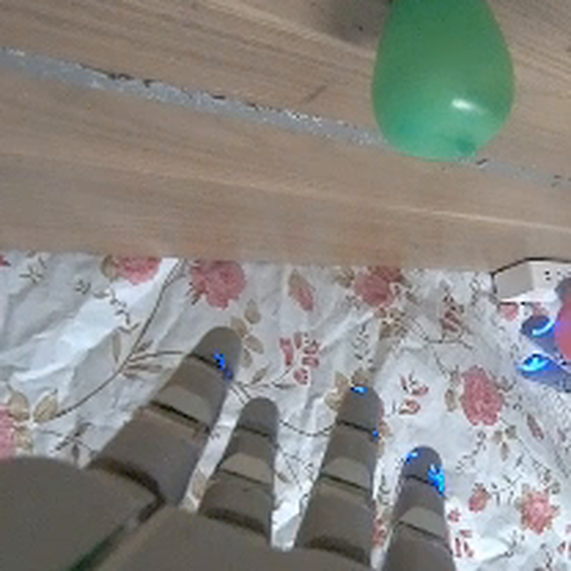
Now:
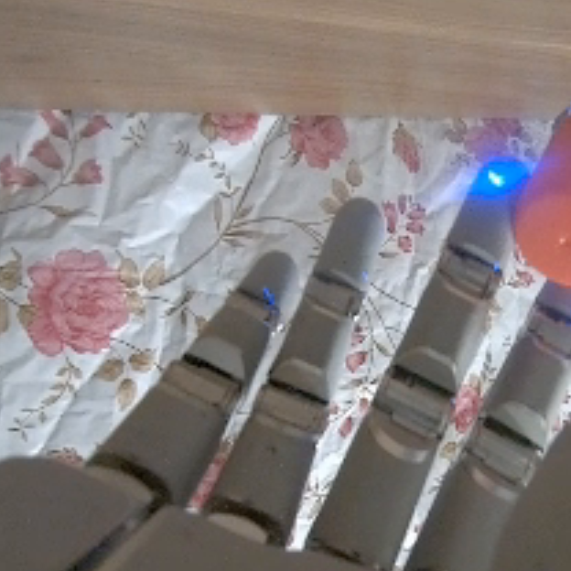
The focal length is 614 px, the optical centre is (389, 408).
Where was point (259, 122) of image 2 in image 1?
[160, 264]
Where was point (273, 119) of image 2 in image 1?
[173, 262]
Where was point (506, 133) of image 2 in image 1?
[389, 279]
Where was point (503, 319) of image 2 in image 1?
[395, 444]
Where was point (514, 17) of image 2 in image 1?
[396, 188]
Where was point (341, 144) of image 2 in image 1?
[240, 285]
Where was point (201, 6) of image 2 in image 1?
[118, 166]
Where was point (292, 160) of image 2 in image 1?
[192, 299]
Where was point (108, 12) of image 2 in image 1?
[26, 166]
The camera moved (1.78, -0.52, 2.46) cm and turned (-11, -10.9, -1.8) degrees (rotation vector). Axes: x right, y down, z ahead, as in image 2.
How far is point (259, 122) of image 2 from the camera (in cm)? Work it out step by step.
Match in image 1: (160, 264)
Lens distortion: small, but non-square pixels can throw off triangulation
Depth ~ 57.3 cm
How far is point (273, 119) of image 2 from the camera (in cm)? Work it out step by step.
Match in image 1: (173, 262)
Lens distortion: small, but non-square pixels can throw off triangulation
Depth ~ 58.0 cm
